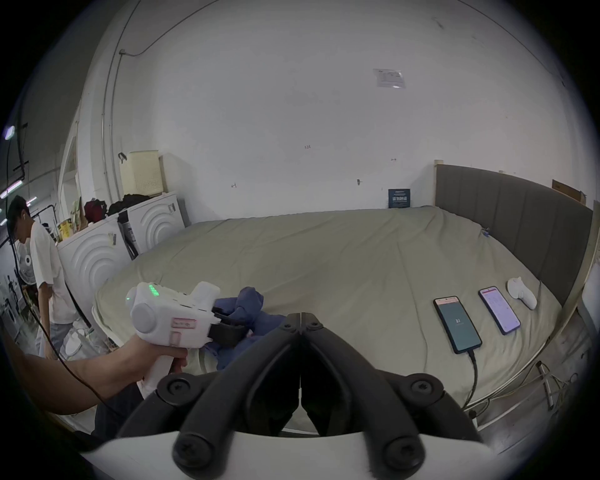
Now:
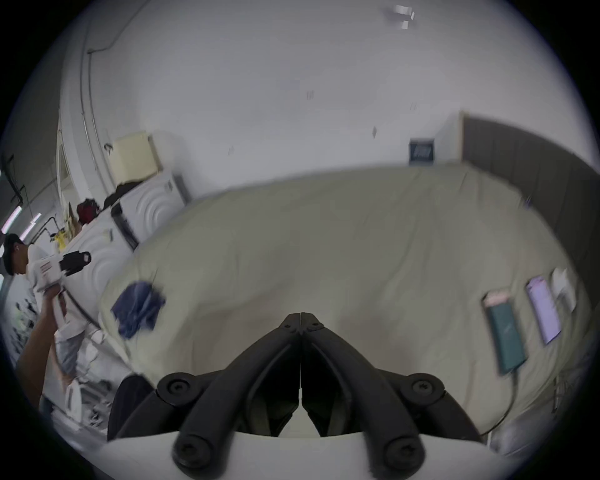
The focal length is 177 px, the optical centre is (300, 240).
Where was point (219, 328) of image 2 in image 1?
hidden
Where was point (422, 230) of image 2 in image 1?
[386, 260]
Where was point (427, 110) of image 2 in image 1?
[406, 161]
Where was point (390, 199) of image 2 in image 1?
[364, 238]
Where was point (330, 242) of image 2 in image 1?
[313, 267]
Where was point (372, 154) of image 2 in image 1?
[355, 200]
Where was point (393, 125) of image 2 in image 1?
[375, 176]
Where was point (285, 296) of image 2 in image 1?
[276, 302]
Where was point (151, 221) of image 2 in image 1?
[152, 236]
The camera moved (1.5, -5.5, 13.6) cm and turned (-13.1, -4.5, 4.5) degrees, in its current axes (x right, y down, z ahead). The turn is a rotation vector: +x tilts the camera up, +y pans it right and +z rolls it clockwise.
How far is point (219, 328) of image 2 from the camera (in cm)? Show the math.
Match in image 1: hidden, so can't triangulate
Depth ≈ 31.9 cm
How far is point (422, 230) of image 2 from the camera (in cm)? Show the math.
Match in image 1: (386, 260)
Lens distortion: too large to triangulate
Depth ≈ 39.3 cm
